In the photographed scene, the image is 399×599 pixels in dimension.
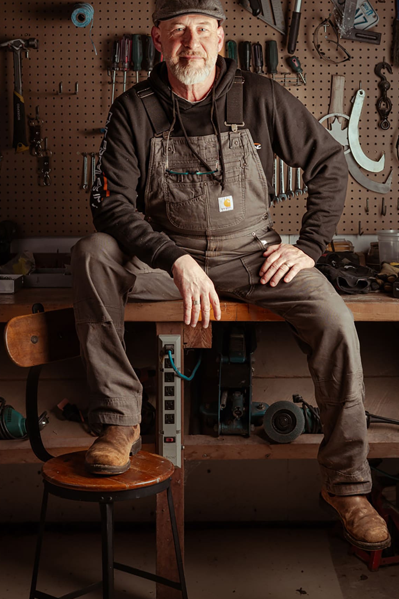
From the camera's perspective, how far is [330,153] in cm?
234

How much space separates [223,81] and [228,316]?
749mm

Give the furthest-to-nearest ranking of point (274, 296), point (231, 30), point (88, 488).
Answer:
1. point (231, 30)
2. point (274, 296)
3. point (88, 488)

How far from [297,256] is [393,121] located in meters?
1.06

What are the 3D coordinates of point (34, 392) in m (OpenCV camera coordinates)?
(-0.45, 0.26, 2.03)

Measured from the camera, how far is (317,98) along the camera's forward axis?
9.61ft

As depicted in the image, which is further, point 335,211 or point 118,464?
point 335,211

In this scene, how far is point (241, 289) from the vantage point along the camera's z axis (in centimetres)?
225

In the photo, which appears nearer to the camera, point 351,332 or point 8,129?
point 351,332

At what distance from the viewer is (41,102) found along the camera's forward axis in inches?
115

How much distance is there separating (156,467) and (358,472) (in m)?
0.57

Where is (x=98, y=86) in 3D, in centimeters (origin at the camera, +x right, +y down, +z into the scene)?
(-41, -86, 292)

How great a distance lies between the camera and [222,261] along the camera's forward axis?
2.27 metres

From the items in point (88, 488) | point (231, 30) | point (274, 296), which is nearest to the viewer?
point (88, 488)

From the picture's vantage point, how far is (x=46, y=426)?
2608 millimetres

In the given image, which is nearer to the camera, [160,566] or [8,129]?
[160,566]

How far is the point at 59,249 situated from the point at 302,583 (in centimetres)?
157

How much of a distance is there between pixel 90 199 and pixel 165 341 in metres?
0.54

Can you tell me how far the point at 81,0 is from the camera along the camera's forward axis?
2871mm

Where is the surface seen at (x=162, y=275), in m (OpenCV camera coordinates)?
(-0.11, -0.07, 2.25)

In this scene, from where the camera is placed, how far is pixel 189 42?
2.24 metres

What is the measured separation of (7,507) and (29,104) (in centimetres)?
166

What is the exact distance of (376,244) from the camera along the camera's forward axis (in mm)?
2914
